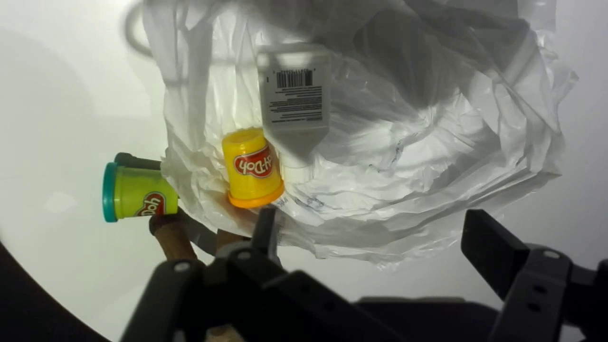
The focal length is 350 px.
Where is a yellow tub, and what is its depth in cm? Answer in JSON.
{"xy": [251, 166], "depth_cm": 28.8}
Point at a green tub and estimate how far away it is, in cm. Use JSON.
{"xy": [135, 190], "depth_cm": 28.0}
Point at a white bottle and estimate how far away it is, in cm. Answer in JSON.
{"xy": [294, 105], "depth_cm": 27.2}
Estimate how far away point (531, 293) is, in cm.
9.0
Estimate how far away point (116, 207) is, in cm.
27.7
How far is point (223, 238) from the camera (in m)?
0.306
